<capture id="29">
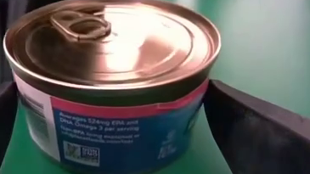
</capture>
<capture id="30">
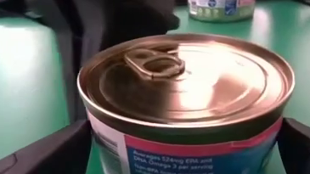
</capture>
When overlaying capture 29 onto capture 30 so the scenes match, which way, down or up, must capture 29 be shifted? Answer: down
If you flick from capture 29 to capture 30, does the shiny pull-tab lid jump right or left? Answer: right
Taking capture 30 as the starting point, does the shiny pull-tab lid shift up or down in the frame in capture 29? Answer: up
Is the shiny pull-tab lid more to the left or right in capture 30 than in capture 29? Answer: right
